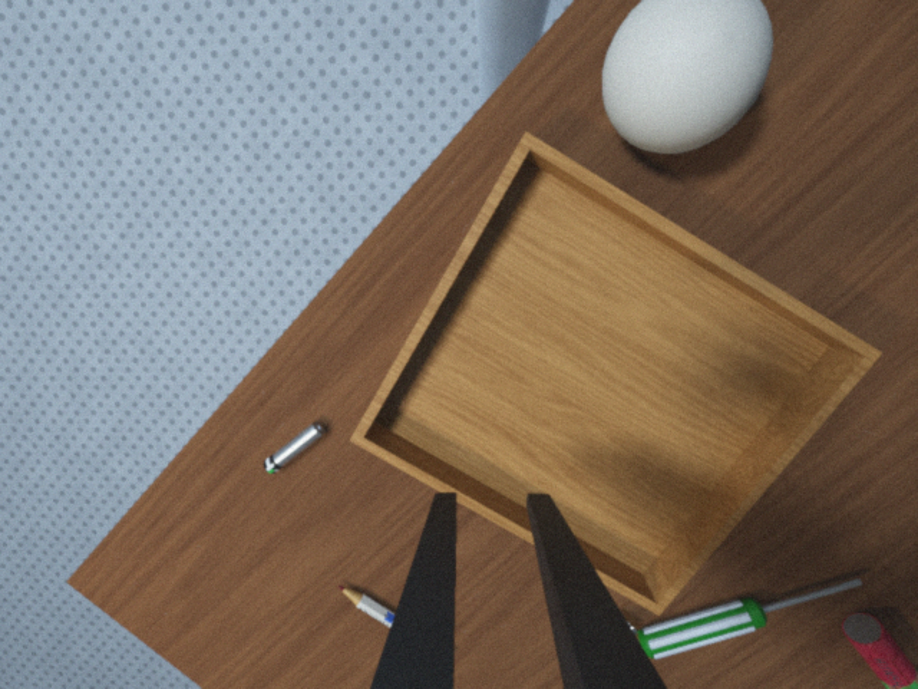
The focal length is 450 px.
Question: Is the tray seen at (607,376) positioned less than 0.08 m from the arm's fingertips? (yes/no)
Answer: no

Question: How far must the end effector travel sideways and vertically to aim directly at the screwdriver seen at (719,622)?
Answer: right by 0.150 m, then down by 0.152 m

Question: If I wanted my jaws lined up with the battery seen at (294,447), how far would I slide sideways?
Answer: left by 0.112 m

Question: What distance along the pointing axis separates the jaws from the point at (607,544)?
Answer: approx. 0.119 m

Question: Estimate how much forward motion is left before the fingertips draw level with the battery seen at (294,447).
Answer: approx. 0.125 m

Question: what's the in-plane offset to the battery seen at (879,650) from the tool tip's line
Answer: right by 0.240 m, then down by 0.160 m

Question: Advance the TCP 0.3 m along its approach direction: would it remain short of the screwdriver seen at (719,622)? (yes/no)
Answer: no

